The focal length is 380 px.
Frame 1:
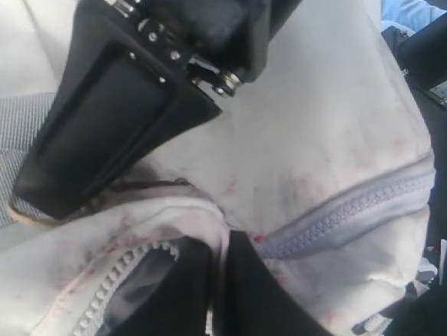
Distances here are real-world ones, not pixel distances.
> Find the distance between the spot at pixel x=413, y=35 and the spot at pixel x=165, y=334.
Around 51.4 centimeters
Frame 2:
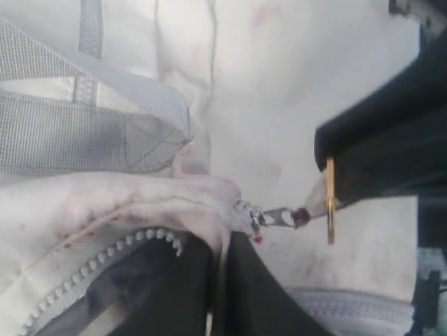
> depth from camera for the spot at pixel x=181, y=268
Around 9.2 centimeters
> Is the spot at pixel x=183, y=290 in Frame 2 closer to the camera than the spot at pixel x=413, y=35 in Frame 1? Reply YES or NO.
YES
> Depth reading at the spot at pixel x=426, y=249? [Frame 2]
Around 49.4 centimeters
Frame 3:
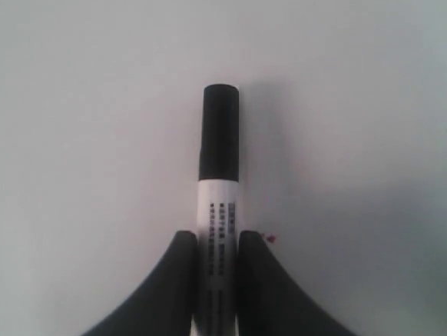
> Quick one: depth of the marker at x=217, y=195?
Around 11.0 centimeters
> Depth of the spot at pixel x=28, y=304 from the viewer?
Around 13.9 centimeters
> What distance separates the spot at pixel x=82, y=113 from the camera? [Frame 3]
Around 15.1 centimeters
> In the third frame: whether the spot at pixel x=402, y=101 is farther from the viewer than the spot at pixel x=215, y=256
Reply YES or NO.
YES
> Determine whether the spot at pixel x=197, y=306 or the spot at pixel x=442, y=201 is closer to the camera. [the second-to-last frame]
The spot at pixel x=197, y=306
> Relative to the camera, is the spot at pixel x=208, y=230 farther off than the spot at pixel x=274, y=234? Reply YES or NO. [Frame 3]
NO
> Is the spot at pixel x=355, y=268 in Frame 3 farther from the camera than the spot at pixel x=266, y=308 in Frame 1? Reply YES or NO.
YES
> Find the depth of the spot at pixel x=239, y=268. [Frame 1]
Around 9.2 centimeters
